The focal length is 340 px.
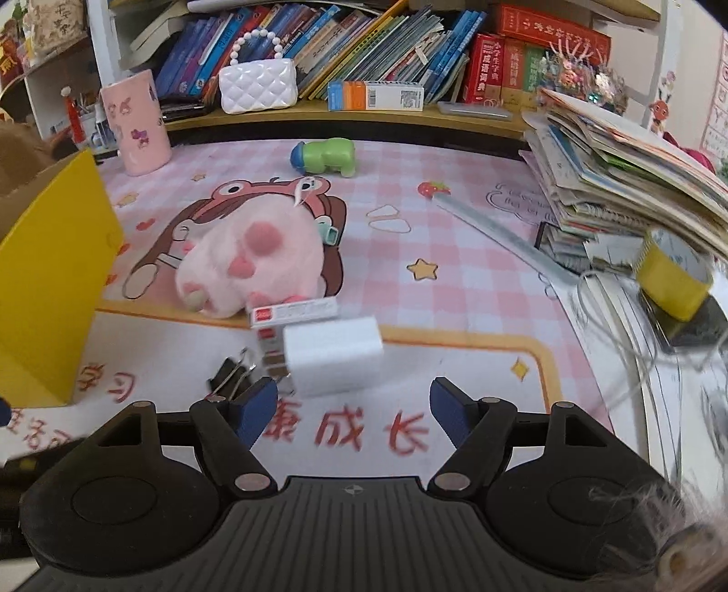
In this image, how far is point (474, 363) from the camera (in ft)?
0.710

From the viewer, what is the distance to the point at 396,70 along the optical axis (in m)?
0.461

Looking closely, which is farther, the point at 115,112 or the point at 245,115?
the point at 245,115

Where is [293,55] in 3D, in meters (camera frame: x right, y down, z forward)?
(-0.098, -0.414, 0.454)

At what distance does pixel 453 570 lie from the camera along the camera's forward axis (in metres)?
0.036

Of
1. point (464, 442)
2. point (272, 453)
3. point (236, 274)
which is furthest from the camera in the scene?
point (236, 274)

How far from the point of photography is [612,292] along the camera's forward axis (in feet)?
0.814

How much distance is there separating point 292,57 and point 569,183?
0.469 meters

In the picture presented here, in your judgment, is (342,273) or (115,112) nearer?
(342,273)

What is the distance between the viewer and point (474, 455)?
65 mm

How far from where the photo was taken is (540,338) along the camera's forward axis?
0.748ft

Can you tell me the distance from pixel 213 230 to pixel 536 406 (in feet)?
0.819

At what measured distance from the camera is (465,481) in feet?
0.185

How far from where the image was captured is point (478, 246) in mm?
301

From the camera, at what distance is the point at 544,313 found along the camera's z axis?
0.244m

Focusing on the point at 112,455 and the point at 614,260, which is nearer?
the point at 112,455

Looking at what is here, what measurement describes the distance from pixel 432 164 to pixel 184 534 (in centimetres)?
45.7

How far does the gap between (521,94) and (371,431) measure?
62.8 cm

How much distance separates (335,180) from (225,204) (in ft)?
0.431

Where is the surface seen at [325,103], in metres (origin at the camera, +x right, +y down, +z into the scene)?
(-0.044, -0.330, 0.494)

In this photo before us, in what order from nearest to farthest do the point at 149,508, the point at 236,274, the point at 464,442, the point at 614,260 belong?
the point at 149,508
the point at 464,442
the point at 236,274
the point at 614,260

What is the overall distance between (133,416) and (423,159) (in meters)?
0.448

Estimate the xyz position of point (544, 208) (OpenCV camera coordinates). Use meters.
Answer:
(0.232, -0.113, 0.352)
